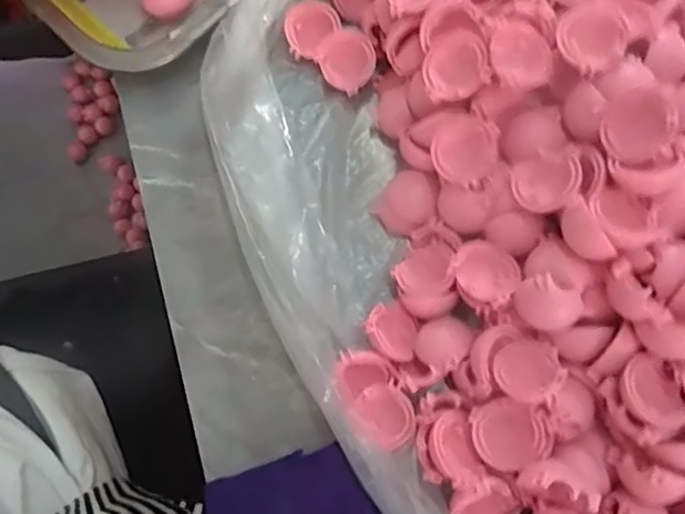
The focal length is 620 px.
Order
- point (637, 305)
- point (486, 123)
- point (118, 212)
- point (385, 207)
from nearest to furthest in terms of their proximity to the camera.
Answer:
point (637, 305) < point (486, 123) < point (385, 207) < point (118, 212)

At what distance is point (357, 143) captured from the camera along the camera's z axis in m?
0.332

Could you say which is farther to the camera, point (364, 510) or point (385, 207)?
point (385, 207)

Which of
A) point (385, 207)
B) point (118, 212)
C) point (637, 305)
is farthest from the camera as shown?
point (118, 212)

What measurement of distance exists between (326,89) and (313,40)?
1.05 inches

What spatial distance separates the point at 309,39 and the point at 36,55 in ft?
2.691

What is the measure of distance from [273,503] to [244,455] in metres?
0.028

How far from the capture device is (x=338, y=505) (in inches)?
11.35

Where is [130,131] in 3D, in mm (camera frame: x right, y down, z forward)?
(-116, -69, 339)

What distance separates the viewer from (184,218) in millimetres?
329

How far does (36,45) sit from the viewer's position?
967 millimetres

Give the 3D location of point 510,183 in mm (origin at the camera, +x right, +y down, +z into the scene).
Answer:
(76, -33, 278)

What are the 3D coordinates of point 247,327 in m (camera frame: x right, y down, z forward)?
(-0.048, 0.036, 0.314)

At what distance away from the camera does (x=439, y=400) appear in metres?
0.284

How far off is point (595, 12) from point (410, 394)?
18.8 cm

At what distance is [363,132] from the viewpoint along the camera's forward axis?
0.332m

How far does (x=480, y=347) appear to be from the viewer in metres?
0.280

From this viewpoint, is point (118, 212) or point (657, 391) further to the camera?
point (118, 212)

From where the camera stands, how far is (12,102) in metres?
0.986

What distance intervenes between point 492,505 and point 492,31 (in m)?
0.210

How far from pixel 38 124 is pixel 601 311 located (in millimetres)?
980

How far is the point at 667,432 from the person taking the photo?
0.247 meters

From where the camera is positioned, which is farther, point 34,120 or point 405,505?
point 34,120
